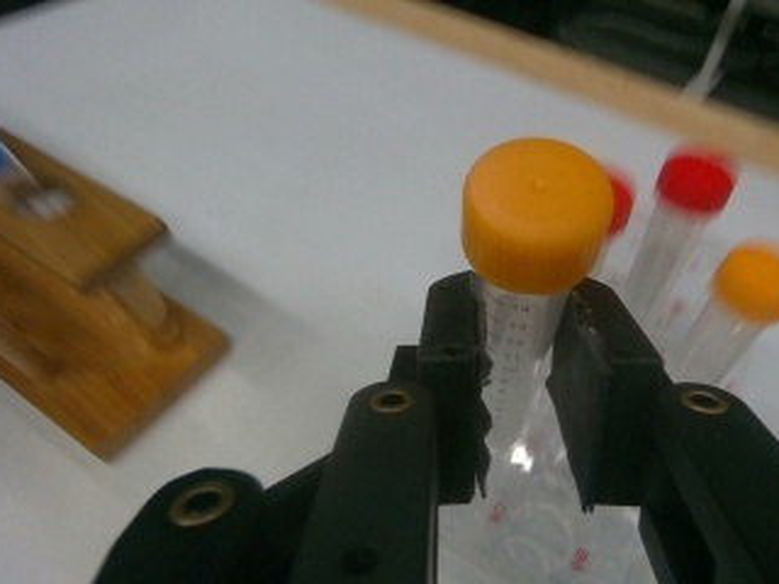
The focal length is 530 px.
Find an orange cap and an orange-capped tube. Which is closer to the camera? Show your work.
Orange cap: pixel (539, 188), depth ≈ 5.9 cm
Orange-capped tube: pixel (760, 278), depth ≈ 13.5 cm
Compare the depths: 5.9 < 13.5
Closer to the camera: orange cap
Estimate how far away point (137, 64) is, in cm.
40.6
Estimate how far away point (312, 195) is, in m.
0.323
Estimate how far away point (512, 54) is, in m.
0.483
